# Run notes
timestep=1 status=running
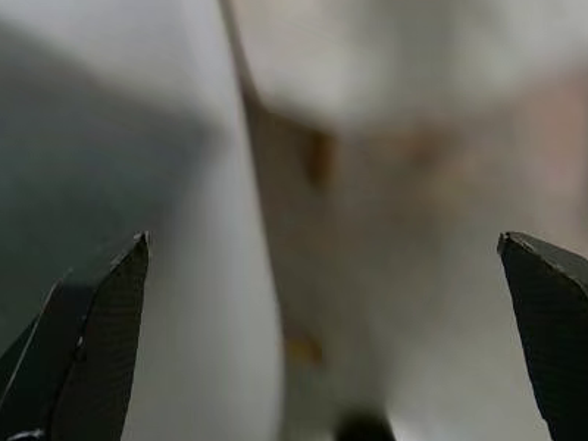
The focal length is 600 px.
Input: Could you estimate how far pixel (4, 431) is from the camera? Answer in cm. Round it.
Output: Close to 7 centimeters.
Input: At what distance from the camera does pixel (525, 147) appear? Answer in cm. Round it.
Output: 80 centimeters, roughly.
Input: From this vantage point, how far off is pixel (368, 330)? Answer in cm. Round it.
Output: The camera is 82 centimeters from pixel (368, 330).
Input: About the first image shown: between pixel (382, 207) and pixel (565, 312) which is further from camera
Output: Pixel (382, 207), I'd say.
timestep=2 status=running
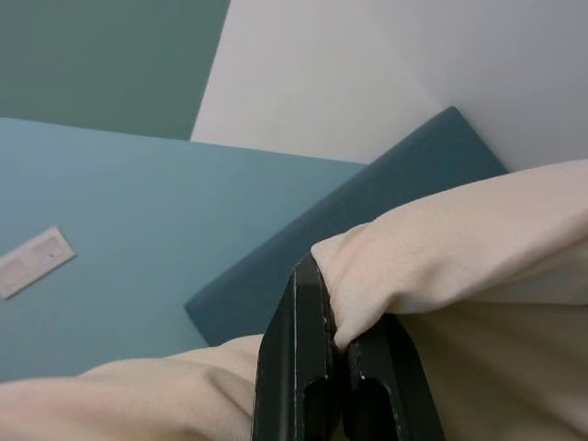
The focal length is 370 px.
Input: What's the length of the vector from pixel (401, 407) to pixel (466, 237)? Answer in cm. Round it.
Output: Somewhere around 3 centimeters.
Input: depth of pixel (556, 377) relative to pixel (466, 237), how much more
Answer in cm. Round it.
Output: About 2 centimeters.
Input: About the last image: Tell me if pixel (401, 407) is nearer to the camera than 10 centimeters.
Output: Yes.
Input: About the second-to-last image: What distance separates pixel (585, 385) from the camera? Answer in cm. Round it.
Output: 9 centimeters, roughly.
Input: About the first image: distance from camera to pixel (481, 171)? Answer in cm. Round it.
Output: Maybe 80 centimeters.
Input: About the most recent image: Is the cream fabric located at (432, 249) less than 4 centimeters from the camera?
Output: No.
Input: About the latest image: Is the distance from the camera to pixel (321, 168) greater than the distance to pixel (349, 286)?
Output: Yes.
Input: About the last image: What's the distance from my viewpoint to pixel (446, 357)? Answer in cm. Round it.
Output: The camera is 9 centimeters from pixel (446, 357).
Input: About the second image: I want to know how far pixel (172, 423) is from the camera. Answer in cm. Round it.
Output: I'd say 8 centimeters.
